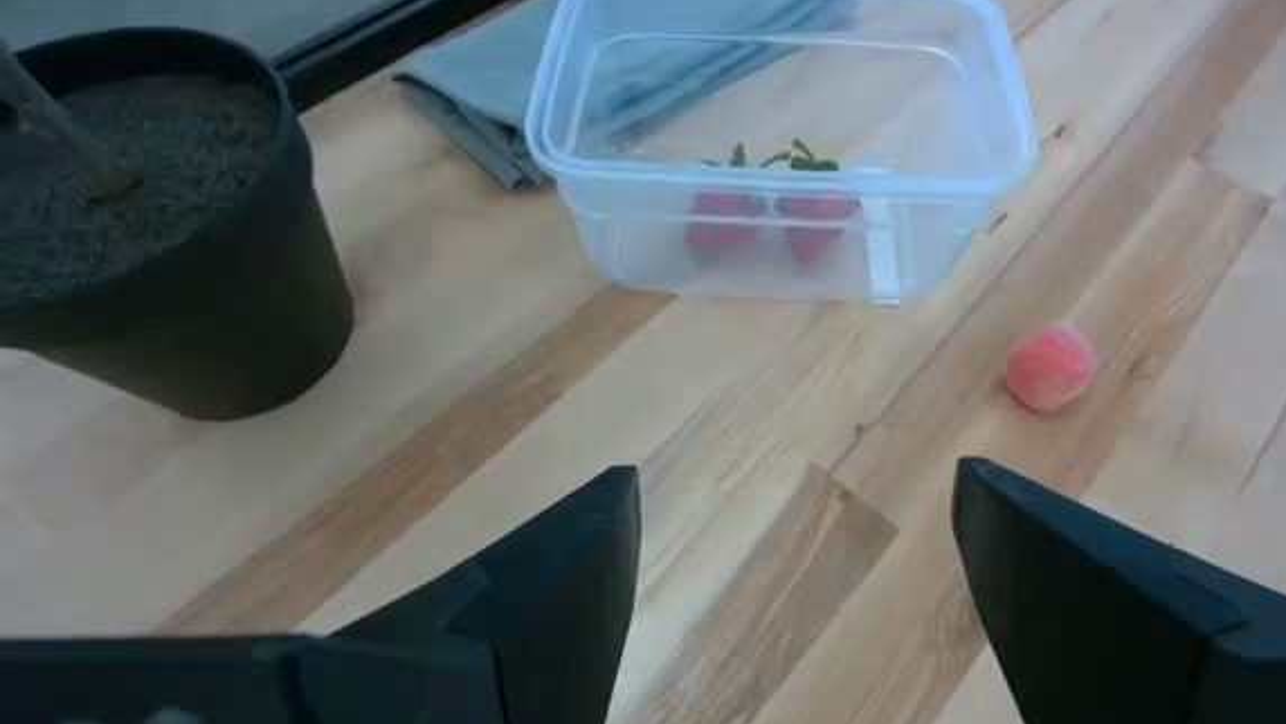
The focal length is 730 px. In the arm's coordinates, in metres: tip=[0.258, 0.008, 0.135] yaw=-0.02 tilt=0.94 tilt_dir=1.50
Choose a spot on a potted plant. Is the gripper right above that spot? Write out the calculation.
Potted plant: pixel (176, 293)
Where the gripper would land: (725, 682)
Gap right in the picture: about -0.167 m
Gap up in the picture: about 0.090 m
Picture right, in the arm's axes = (cos(yaw), sin(yaw)) = (cos(-0.02), sin(-0.02)) = (1.000, -0.020)
Picture up, in the arm's axes = (-sin(yaw), cos(yaw)) = (0.020, 1.000)
Move = gap right * picture right + gap up * picture up = -0.167 * (1.000, -0.020) + 0.090 * (0.020, 1.000) = (-0.165, 0.093) m
Target = tip + move = (0.258, 0.008) + (-0.165, 0.093) = (0.093, 0.101) m
Length of the move = sqrt((-0.165)^2 + 0.093^2) = 0.189 m
Lined up (within 0.02 m)? 0.189 >= 0.02, so no
